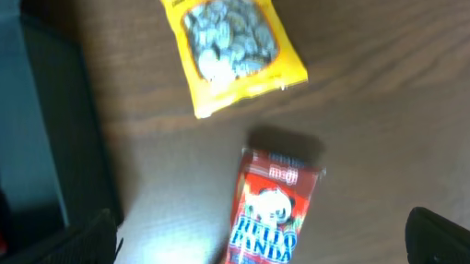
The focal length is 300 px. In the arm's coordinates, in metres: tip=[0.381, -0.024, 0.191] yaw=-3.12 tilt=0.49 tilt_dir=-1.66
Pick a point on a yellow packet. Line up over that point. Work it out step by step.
Yellow packet: pixel (242, 63)
Spot straight below the gripper: (247, 175)
Error right in the picture ≈ -0.004 m
Error up in the picture ≈ 0.098 m
Picture right, in the arm's axes = (cos(yaw), sin(yaw)) = (cos(-3.12), sin(-3.12)) = (-1.000, -0.022)
Picture up, in the arm's axes = (-sin(yaw), cos(yaw)) = (0.022, -1.000)
Move = error right × picture right + error up × picture up = -0.004 × (-1.000, -0.022) + 0.098 × (0.022, -1.000) = (0.006, -0.098) m
New position = tip + move = (0.381, -0.024) + (0.006, -0.098) = (0.387, -0.122) m
Length of the move = √(0.006² + (-0.098)²) = 0.098 m
Lined up before the move (within 0.02 m)? 0.098 ≥ 0.02, so no
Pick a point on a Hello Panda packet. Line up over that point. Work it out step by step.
Hello Panda packet: pixel (276, 180)
Spot straight below the gripper: (247, 175)
Error right in the picture ≈ 0.025 m
Error up in the picture ≈ -0.005 m
Picture right, in the arm's axes = (cos(yaw), sin(yaw)) = (cos(-3.12), sin(-3.12)) = (-1.000, -0.022)
Picture up, in the arm's axes = (-sin(yaw), cos(yaw)) = (0.022, -1.000)
Move = error right × picture right + error up × picture up = 0.025 × (-1.000, -0.022) + (-0.005) × (0.022, -1.000) = (-0.025, 0.004) m
New position = tip + move = (0.381, -0.024) + (-0.025, 0.004) = (0.356, -0.020) m
Length of the move = √((-0.025)² + 0.004²) = 0.025 m
Lined up before the move (within 0.02 m)? 0.025 ≥ 0.02, so no
